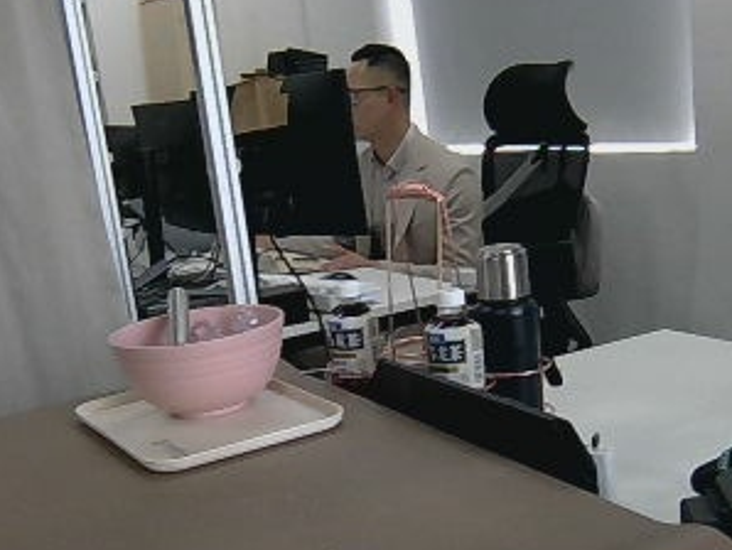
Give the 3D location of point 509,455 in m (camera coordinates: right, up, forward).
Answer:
(0.130, -0.163, 1.014)

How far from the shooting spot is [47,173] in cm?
197.3

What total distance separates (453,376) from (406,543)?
37.4cm

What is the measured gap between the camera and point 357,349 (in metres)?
1.33

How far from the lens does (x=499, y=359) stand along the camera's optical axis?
1.24 metres

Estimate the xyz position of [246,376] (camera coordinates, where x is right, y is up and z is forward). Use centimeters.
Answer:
(-12.9, -11.1, 123.1)

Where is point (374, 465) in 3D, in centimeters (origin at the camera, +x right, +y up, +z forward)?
(0.8, -17.6, 103.7)

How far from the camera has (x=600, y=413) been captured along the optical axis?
1.40 m

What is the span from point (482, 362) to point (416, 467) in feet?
0.82

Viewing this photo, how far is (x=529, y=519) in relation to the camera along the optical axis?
0.87 meters

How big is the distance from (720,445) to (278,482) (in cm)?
51.5

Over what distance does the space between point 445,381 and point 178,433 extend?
0.30m

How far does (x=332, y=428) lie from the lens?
1.16 meters

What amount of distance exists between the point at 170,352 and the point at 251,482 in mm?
217

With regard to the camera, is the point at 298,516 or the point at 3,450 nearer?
the point at 298,516

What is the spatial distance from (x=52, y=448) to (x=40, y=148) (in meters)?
0.87

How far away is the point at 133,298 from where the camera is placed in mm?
2091

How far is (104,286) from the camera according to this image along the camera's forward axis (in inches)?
79.42

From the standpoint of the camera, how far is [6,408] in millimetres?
1941
